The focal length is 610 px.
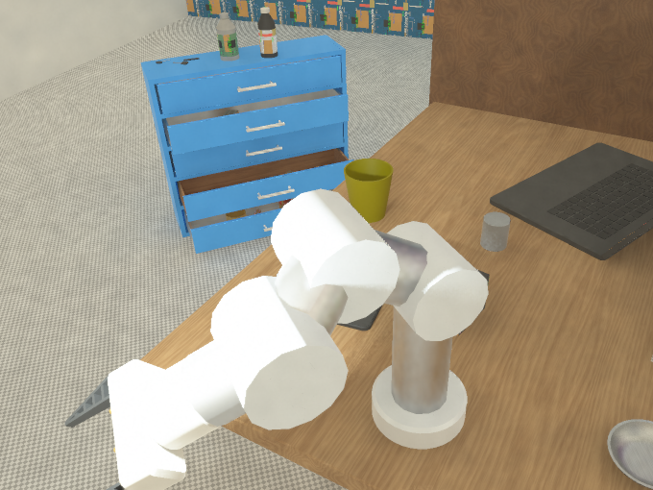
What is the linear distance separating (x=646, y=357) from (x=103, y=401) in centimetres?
64.6

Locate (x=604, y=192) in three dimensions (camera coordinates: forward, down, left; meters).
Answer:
(1.073, -0.093, -0.496)

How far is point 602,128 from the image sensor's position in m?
1.292

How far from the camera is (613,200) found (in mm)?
1051

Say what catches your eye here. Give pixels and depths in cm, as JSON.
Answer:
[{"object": "cylinder", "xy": [495, 232], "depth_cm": 94.4}, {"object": "laptop", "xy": [601, 198], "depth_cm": 105.9}, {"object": "cup", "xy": [369, 192], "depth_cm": 100.5}]

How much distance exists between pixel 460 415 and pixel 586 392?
17.6 cm

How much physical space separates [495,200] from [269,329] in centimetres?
72.2

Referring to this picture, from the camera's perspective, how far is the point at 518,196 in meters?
1.077

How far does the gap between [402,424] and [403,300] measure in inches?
6.95

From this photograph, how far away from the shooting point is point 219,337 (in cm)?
48.6

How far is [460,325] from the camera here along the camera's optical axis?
58.7 centimetres

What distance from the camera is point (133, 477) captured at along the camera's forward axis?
47.4cm

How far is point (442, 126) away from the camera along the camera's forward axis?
53.39 inches

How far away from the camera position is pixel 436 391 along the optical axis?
654mm

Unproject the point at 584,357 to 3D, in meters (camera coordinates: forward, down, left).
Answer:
(0.772, 0.145, -0.331)
